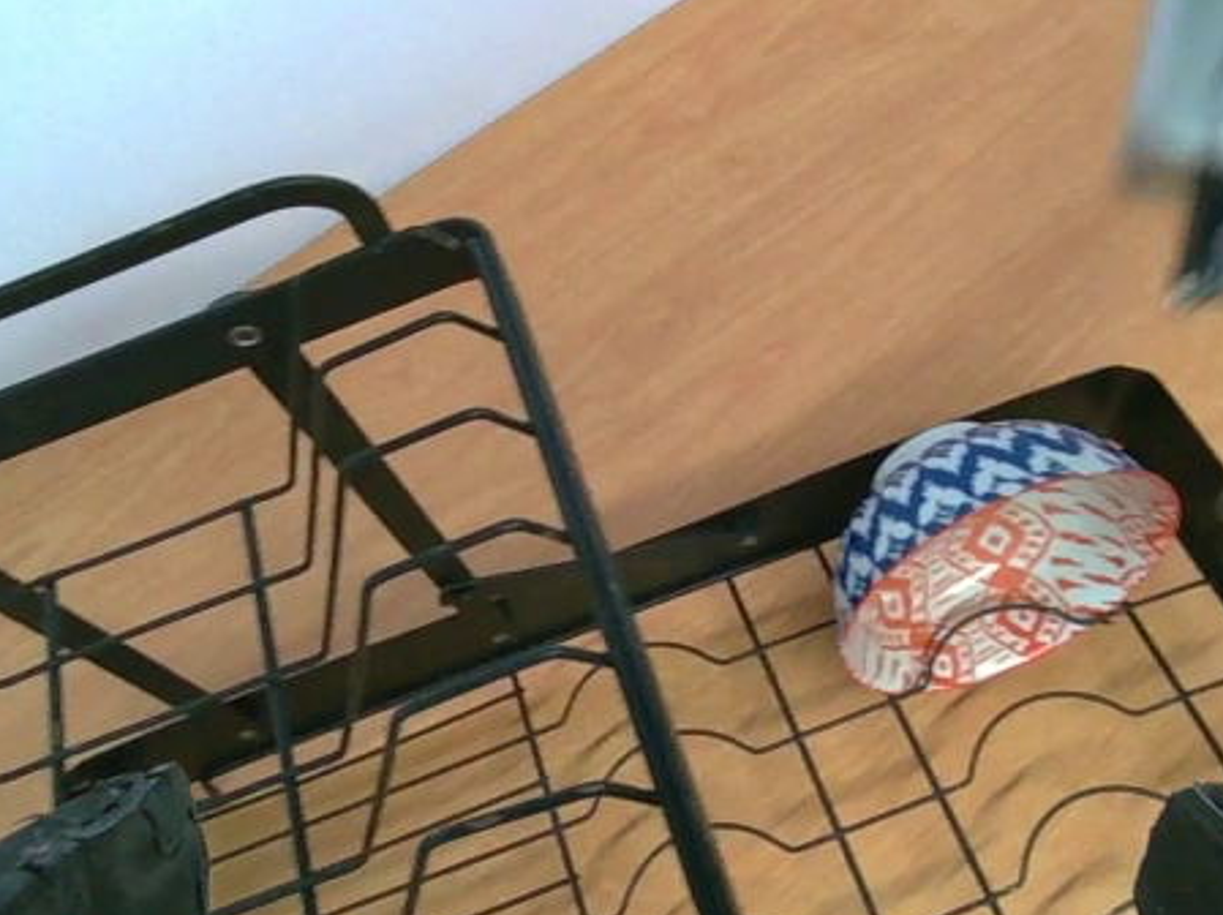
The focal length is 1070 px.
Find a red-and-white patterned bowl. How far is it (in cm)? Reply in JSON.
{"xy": [1030, 567], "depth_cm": 39.3}
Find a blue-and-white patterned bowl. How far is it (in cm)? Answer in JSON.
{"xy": [951, 469], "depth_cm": 31.6}
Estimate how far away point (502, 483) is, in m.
0.472
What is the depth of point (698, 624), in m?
0.409
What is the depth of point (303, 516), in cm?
47.8
